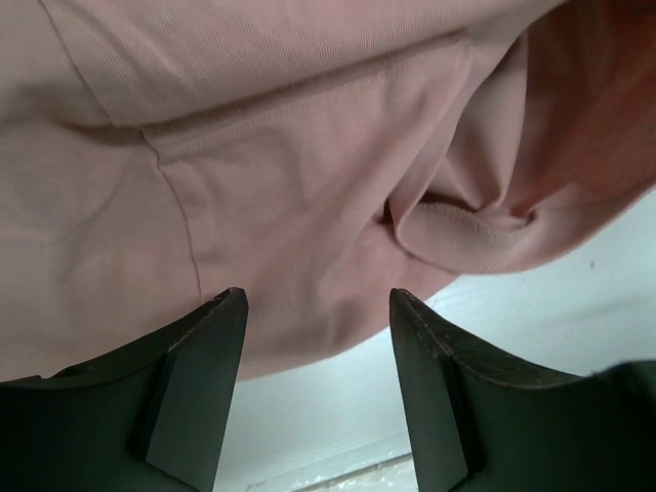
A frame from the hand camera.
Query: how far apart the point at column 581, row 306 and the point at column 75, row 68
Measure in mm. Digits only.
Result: 300
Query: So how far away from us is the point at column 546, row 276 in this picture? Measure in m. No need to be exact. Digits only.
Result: 0.25
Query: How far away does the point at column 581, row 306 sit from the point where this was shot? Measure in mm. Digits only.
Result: 269
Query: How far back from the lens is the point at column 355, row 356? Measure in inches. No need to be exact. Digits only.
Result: 9
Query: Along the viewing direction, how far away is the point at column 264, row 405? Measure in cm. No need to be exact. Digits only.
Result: 21
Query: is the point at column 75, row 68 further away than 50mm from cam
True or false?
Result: true
